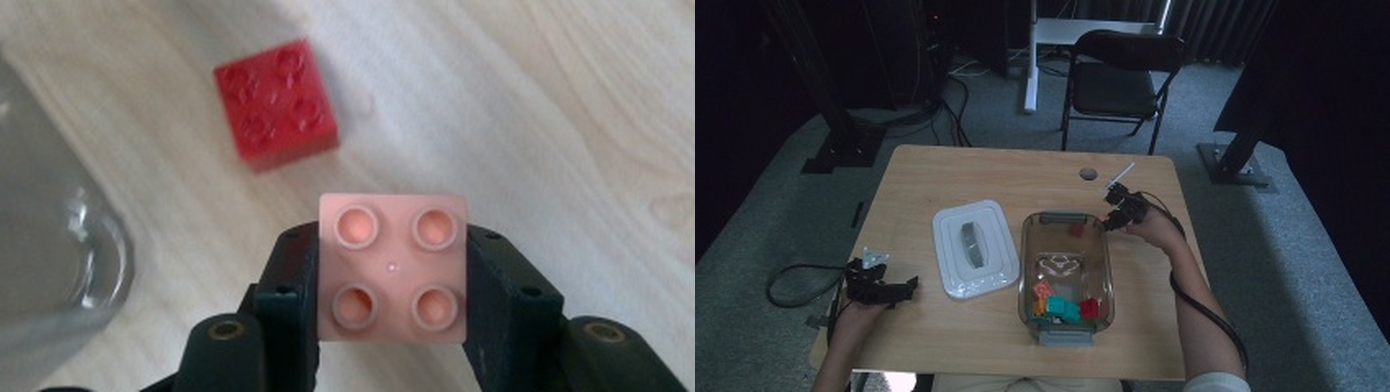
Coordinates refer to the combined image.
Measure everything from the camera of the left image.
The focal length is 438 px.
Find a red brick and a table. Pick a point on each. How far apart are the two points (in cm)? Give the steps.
Red brick: pixel (278, 99), depth ≈ 13.4 cm
Table: pixel (571, 121), depth ≈ 14.9 cm
Offset in the image plane ≈ 9.8 cm
Depth offset = 14.9 - 13.4 = 1.5 cm
Straight-line distance = √(offset in the image plane² + depth offset²) = √(9.8² + 1.5²) = 9.9 cm
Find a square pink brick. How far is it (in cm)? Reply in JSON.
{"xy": [394, 268], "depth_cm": 10.2}
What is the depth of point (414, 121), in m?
0.151
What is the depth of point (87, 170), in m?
0.153
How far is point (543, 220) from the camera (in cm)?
14.6
